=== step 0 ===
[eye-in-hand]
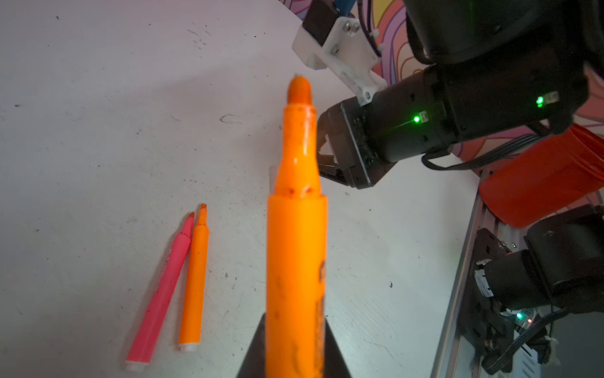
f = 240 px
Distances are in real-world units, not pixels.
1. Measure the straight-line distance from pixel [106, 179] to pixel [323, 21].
24.1 centimeters.
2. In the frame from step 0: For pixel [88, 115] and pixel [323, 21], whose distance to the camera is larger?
Pixel [88, 115].
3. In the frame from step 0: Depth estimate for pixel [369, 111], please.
19.4 centimeters.
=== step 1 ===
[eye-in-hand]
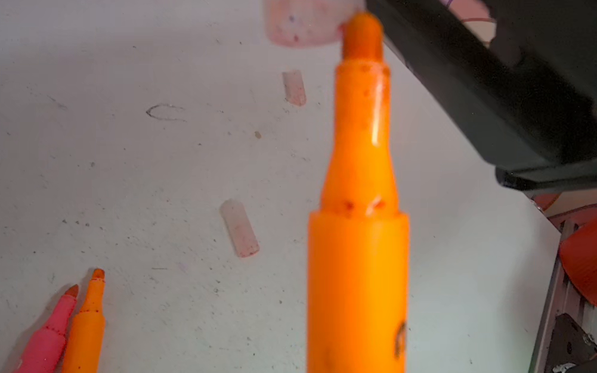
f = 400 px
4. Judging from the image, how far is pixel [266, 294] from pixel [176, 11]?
27.7 centimeters.
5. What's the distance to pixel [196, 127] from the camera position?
33.9 centimeters.
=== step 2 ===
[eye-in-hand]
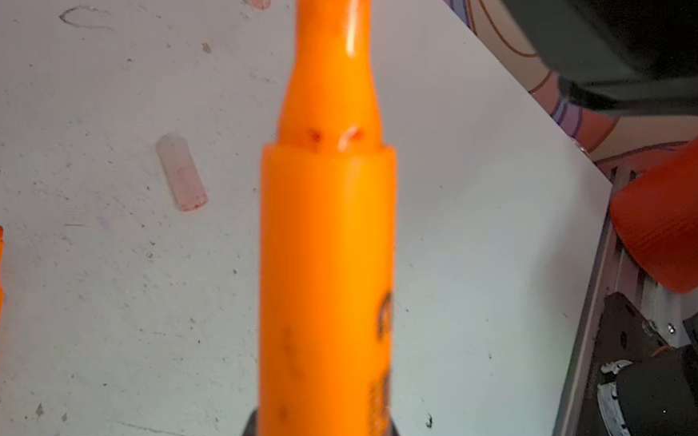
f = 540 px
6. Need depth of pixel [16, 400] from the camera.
20.9 centimeters.
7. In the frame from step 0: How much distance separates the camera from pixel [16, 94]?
23.3 centimeters.
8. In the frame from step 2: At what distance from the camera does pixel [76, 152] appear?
26.1 centimeters.
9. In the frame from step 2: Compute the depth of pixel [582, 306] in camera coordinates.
45.0 centimeters.
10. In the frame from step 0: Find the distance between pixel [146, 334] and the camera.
17.2 centimeters.
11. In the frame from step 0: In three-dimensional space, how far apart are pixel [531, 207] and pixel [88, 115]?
66.5 centimeters.
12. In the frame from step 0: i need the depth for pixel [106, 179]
22.6 centimeters.
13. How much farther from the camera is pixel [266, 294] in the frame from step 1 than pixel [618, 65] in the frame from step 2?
19.4 centimeters.
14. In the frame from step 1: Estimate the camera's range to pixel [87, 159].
28.3 centimeters.
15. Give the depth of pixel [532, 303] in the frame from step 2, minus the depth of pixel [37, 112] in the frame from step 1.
12.8 centimeters.
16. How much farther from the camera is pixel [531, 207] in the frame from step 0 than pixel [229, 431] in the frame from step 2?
18.0 centimeters.
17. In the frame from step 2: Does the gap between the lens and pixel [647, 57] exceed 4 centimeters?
Yep.
